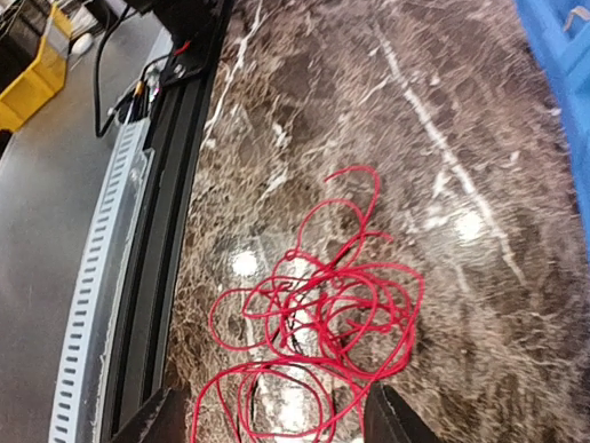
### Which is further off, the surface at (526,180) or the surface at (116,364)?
the surface at (116,364)

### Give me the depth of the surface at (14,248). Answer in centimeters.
41.7 centimetres

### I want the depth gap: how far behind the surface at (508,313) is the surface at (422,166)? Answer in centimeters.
6.4 centimetres

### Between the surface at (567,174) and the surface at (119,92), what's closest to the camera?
the surface at (567,174)

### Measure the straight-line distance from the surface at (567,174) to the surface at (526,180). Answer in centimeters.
3.0 centimetres

